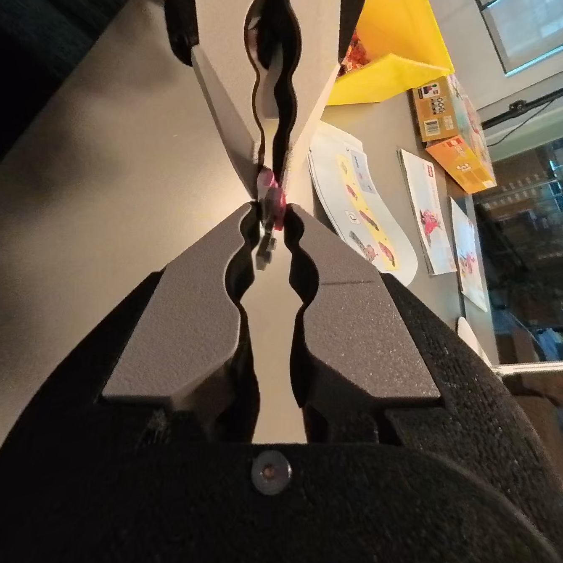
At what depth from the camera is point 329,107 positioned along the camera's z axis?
14.58 inches

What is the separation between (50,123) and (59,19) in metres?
1.06

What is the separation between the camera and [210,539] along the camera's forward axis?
49 millimetres

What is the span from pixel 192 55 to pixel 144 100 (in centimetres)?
9.1

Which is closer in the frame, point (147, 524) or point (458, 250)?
point (147, 524)

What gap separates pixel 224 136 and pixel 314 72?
0.154 feet

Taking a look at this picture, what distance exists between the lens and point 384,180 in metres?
0.44

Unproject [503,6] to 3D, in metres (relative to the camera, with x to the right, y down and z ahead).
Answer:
(1.786, -2.236, 2.486)

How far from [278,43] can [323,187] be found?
0.602ft

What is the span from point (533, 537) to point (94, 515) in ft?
0.19

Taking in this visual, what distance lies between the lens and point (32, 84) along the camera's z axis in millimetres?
211

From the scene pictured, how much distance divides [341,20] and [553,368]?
560mm

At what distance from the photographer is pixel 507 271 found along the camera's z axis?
400.2 cm

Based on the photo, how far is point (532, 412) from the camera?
8.199 feet

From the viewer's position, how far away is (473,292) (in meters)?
0.63

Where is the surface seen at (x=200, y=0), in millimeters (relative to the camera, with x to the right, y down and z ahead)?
(-31, -108, 115)

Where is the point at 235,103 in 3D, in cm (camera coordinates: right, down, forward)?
(-1.8, -7.2, 12.6)

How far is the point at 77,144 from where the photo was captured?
16.3cm

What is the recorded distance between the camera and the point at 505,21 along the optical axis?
2577mm
